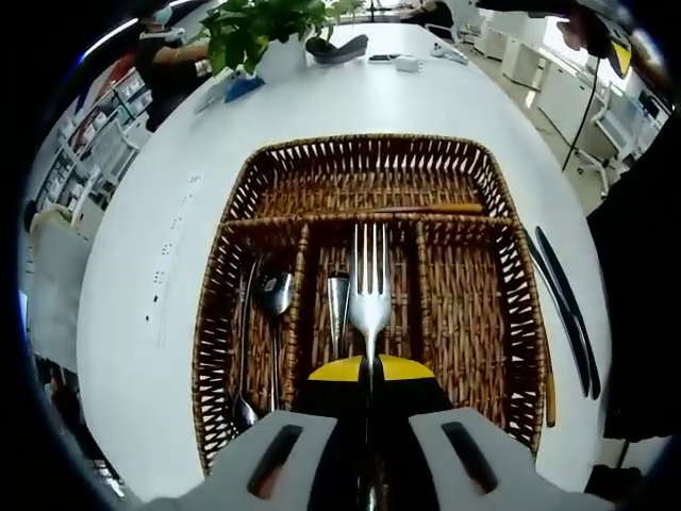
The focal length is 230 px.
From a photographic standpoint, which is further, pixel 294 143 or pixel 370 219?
pixel 294 143

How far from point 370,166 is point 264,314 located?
183 millimetres

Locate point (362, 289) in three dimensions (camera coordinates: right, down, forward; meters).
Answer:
(0.000, 0.017, 0.136)

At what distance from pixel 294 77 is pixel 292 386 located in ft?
2.08

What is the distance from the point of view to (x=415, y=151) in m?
0.21

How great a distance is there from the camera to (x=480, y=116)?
28.3 centimetres

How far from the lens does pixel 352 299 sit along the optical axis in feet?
0.44

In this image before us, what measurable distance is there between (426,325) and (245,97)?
626 millimetres

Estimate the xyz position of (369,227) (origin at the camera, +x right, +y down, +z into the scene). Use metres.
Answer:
(0.006, -0.025, 0.163)

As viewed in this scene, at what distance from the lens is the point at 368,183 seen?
226 mm

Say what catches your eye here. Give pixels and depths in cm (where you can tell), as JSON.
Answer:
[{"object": "white table", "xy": [138, 245]}, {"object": "wicker tray", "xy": [372, 154], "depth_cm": 21.3}]

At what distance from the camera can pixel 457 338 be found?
0.16 meters

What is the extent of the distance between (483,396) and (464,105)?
1.401 ft

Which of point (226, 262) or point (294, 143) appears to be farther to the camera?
point (294, 143)

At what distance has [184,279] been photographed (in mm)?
207

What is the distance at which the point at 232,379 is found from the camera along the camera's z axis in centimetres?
15.4

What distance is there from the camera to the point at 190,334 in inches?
7.10
